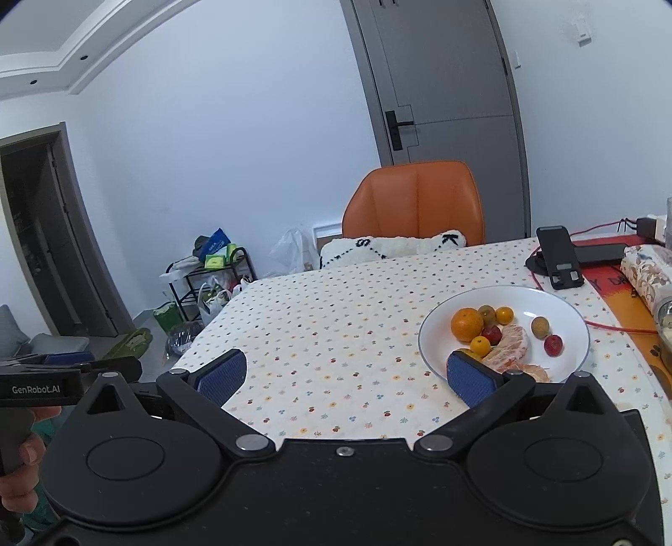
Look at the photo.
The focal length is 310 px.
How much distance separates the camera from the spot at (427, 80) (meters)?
Close to 1.471 m.

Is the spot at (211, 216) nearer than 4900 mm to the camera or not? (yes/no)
Yes.

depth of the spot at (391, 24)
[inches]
Somewhere near 52.9 in.

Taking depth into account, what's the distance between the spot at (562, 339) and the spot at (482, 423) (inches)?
~13.3 in

